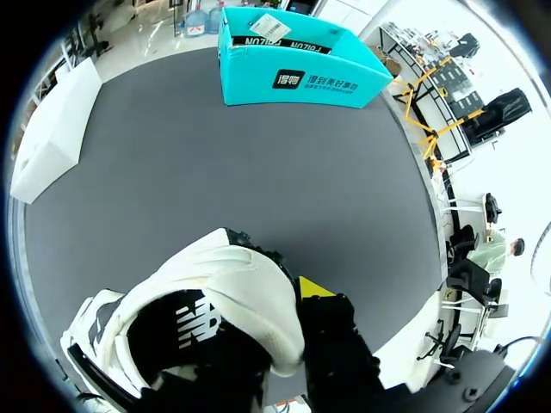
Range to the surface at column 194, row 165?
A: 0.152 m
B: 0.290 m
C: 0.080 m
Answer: B
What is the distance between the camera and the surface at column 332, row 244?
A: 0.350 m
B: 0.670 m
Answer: A
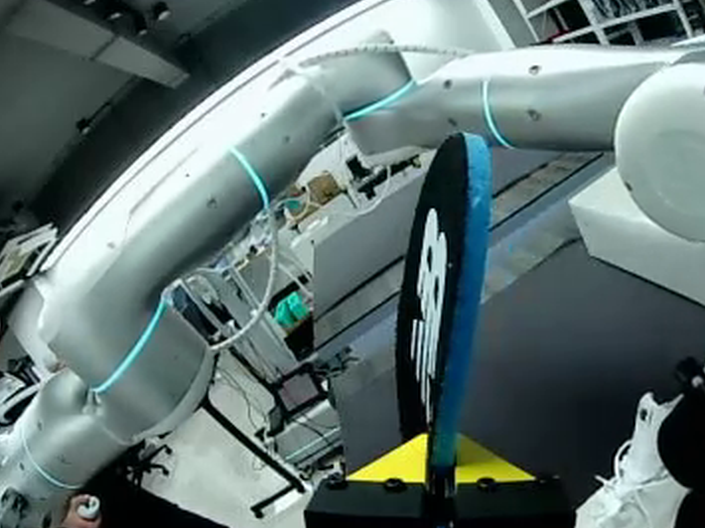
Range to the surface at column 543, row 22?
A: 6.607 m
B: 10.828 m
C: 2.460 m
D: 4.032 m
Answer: D
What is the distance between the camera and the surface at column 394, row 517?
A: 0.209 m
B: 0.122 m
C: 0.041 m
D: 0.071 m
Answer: D
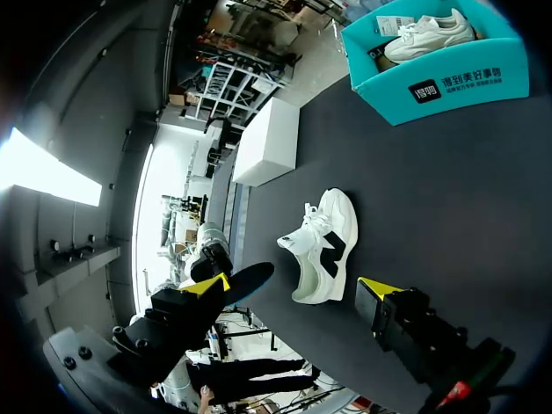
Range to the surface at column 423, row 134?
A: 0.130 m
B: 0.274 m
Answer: B
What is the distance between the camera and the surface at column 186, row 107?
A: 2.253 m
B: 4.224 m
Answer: B
